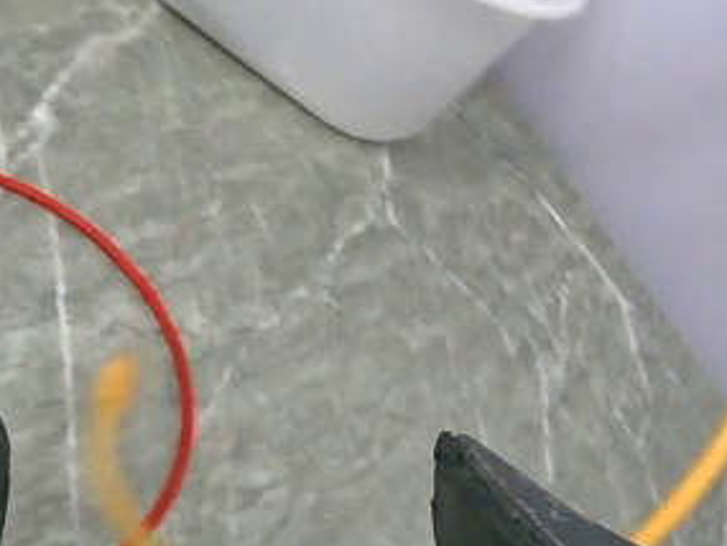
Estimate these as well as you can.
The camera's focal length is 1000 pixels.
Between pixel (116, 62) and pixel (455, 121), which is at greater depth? pixel (455, 121)
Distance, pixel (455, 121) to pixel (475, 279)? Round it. 14 centimeters
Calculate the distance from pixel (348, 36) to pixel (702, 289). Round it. 33 centimeters
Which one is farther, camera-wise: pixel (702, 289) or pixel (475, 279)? pixel (702, 289)
